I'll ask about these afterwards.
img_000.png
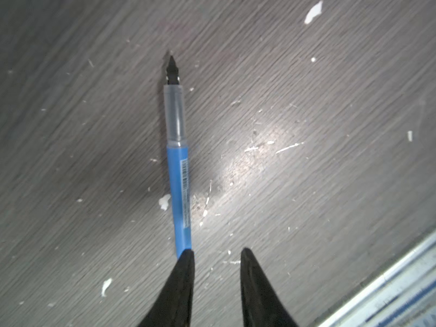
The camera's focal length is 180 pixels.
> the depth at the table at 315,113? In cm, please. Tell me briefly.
Depth: 11.9 cm.
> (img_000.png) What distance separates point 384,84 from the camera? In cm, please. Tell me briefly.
Approximately 12.1 cm.
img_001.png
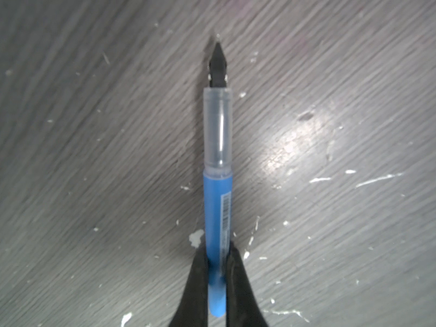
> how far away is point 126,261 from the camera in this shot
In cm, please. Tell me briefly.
Close to 9.9 cm.
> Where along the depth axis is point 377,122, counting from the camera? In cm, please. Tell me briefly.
Around 7.5 cm.
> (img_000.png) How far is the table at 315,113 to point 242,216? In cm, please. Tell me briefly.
8.1 cm or so.
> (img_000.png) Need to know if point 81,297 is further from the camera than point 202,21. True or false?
true
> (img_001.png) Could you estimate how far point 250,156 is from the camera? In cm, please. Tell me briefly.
About 7.9 cm from the camera.
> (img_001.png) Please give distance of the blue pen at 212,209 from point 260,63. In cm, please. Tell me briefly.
It comes to 5.6 cm.
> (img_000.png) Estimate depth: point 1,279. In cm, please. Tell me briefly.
Depth: 11.7 cm.
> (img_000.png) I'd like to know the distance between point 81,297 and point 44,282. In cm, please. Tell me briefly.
About 2.5 cm apart.
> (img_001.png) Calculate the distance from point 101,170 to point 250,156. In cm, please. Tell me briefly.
My estimate is 6.5 cm.
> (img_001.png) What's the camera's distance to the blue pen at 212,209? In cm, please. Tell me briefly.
The blue pen at 212,209 sits about 7.6 cm away.
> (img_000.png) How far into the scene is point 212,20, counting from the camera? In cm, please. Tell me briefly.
Looks like 9.3 cm.
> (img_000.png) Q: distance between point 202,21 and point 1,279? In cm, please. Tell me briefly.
Around 19.0 cm.
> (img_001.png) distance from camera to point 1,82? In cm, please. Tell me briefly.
It's 6.6 cm away.
